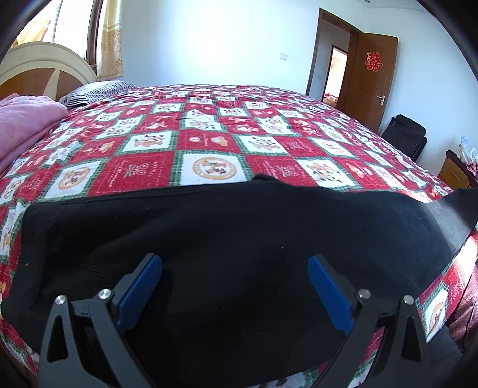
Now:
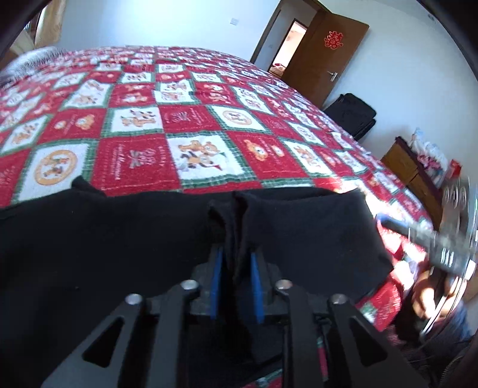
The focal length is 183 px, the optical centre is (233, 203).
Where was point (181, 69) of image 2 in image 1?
[266, 106]
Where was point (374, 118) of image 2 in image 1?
[425, 136]
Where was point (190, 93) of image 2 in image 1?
[287, 127]
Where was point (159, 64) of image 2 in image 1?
[245, 102]
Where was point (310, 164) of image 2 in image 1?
[389, 180]
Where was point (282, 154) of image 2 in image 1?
[371, 173]
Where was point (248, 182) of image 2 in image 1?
[360, 191]
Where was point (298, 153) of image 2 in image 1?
[380, 173]
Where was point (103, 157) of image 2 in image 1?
[257, 167]
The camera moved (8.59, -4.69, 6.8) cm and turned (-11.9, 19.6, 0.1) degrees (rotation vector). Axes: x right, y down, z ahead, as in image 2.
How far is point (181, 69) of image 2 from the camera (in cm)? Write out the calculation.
In image 1: (266, 106)
Lens distortion: too large to triangulate
Depth by eye ~ 41.9 cm
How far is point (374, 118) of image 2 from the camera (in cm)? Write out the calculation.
In image 1: (425, 136)
Lens distortion: too large to triangulate
Depth by eye ~ 152.4 cm
